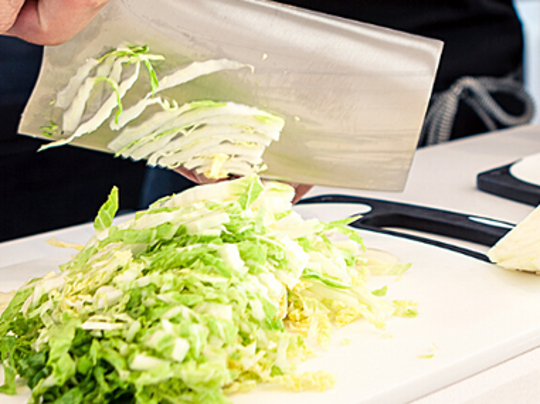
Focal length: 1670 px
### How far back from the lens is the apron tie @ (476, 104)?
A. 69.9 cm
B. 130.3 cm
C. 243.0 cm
B. 130.3 cm

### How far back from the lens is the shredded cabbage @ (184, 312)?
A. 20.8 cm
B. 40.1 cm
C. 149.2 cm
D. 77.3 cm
D. 77.3 cm

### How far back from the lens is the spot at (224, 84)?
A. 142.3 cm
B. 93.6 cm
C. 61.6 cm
B. 93.6 cm

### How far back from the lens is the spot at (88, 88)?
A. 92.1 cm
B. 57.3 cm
A. 92.1 cm

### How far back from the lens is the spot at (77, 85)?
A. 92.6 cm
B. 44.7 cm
A. 92.6 cm

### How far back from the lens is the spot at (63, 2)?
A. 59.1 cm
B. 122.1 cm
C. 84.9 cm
C. 84.9 cm

